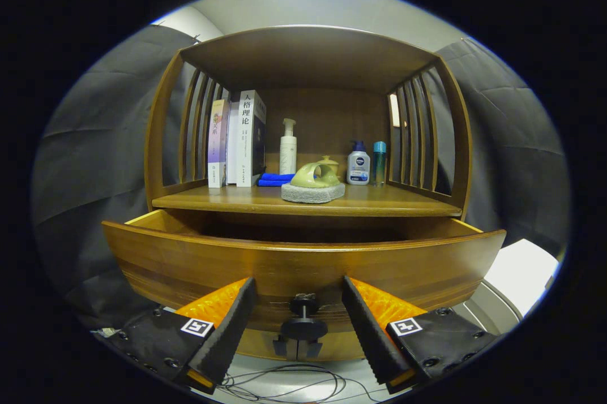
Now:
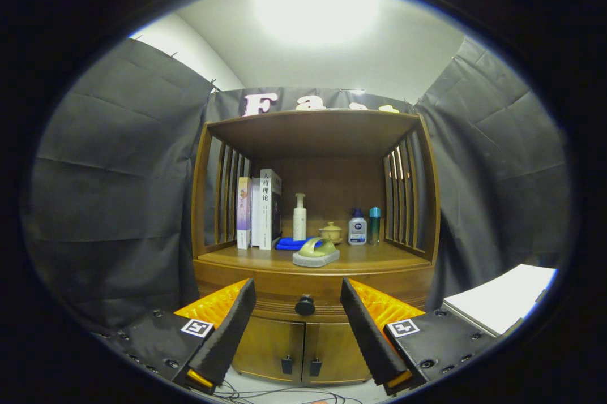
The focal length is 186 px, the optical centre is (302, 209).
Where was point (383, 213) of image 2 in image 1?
[387, 152]
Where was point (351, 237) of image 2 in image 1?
[351, 175]
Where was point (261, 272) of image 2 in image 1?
[241, 213]
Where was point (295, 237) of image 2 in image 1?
[283, 171]
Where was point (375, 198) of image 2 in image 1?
[378, 136]
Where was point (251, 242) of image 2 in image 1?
[226, 179]
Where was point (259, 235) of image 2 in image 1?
[236, 169]
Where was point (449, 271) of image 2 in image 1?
hidden
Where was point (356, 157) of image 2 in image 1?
[356, 89]
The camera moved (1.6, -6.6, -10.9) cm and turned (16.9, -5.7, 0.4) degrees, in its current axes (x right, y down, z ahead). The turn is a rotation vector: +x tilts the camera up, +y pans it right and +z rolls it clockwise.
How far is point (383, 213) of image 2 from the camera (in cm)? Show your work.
Same point in image 1: (387, 152)
Lens distortion: too large to triangulate
Depth: about 64.7 cm
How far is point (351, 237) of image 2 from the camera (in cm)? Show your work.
Same point in image 1: (351, 175)
Lens distortion: too large to triangulate
Depth: about 57.6 cm
